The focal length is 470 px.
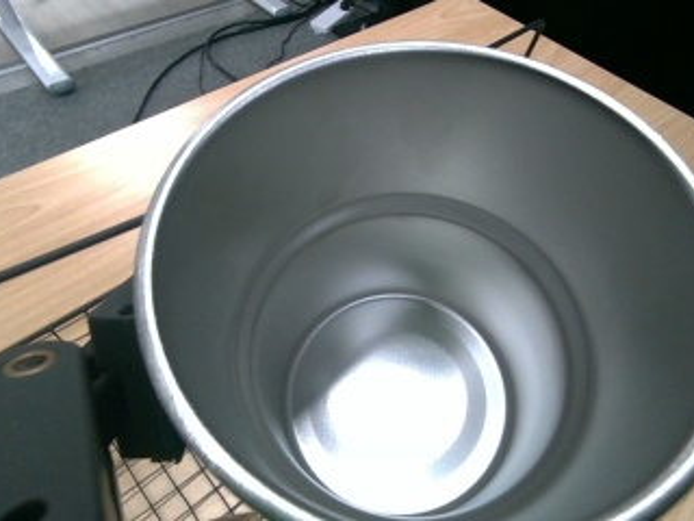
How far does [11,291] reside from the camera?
302mm

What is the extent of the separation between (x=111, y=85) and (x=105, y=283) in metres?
1.495

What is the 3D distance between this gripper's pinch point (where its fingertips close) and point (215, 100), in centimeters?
36.3

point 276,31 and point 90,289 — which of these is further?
point 276,31

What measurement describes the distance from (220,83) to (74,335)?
4.802 feet

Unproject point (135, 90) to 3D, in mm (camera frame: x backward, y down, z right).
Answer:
(-1550, -544, -672)

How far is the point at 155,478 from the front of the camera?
0.240 metres

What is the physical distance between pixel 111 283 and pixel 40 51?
1.660 meters

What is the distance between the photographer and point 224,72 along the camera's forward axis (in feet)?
5.320

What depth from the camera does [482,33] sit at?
50.8 centimetres

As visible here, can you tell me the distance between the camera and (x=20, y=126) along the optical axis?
1.427 m

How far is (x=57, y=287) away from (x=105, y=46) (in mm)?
1693

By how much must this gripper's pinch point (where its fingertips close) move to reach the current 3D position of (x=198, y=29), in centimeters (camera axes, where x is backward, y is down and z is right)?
(-166.1, -85.3, -56.2)

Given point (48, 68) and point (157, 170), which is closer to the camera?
point (157, 170)

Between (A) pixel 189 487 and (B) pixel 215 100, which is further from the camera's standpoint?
(B) pixel 215 100

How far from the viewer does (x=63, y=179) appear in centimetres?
35.9

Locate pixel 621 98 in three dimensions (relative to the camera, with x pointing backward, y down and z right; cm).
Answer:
(-44.7, -16.1, 27.3)

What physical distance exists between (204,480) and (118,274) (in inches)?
5.70

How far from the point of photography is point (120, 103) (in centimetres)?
151.0

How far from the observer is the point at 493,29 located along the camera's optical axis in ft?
1.685

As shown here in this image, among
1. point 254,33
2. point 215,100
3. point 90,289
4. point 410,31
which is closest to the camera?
point 90,289

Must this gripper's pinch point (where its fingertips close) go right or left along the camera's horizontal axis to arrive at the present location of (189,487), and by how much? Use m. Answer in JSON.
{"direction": "left", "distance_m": 0.095}

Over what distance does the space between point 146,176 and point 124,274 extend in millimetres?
89

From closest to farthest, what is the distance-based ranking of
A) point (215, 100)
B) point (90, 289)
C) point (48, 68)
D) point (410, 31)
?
point (90, 289) < point (215, 100) < point (410, 31) < point (48, 68)

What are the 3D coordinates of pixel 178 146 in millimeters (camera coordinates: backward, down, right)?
(-383, -90, -132)

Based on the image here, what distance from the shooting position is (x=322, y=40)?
1760 millimetres
